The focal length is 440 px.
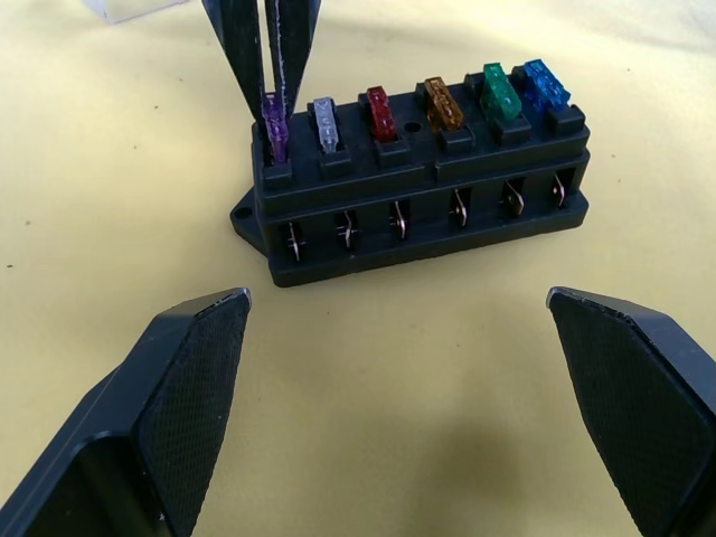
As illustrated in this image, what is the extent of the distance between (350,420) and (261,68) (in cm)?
9.1

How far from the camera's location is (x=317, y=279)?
5.28 inches

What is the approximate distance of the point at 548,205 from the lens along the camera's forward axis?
0.139m

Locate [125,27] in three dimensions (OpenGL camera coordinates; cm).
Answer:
(-11.3, 11.6, -21.3)

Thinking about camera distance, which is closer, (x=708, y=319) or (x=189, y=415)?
(x=189, y=415)

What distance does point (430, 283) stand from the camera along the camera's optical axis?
5.30 inches

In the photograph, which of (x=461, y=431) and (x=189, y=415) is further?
(x=461, y=431)

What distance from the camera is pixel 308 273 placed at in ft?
0.430

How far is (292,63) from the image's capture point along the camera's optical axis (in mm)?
118

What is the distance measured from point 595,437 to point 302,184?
0.296ft

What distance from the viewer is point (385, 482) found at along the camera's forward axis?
0.321ft

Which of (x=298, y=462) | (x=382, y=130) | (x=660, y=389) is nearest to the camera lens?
(x=660, y=389)

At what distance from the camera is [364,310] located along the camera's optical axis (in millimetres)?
129

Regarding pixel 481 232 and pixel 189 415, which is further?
pixel 481 232

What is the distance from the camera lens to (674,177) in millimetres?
153

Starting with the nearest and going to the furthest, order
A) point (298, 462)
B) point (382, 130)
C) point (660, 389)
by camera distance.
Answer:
point (660, 389) → point (298, 462) → point (382, 130)

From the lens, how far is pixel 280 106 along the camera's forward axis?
0.400ft

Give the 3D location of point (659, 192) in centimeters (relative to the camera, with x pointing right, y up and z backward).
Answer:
(10.4, 2.5, -15.0)

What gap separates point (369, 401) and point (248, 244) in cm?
6.6

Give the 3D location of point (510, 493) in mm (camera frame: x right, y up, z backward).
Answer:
(33, -49, -94)

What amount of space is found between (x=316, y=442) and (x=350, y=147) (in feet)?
0.266

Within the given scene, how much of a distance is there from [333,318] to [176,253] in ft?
0.185

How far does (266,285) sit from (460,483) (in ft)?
0.250
